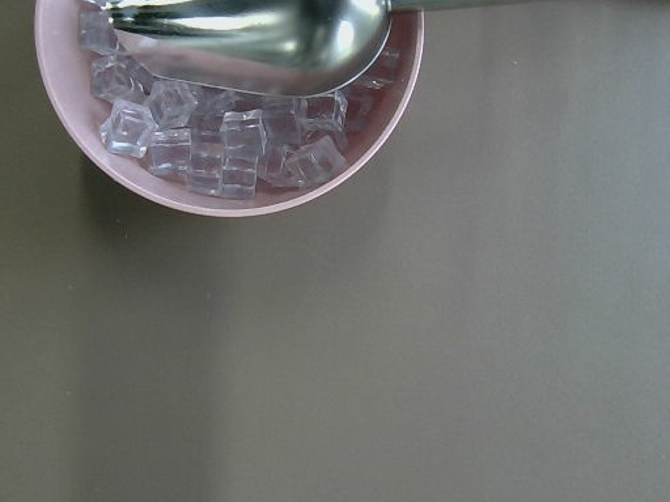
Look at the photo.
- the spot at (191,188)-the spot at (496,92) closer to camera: The spot at (191,188)
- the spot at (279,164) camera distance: 34.9 cm
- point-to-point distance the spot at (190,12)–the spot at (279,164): 9.3 cm
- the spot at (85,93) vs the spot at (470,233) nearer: The spot at (85,93)
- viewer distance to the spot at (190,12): 30.8 cm
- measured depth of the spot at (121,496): 38.9 cm
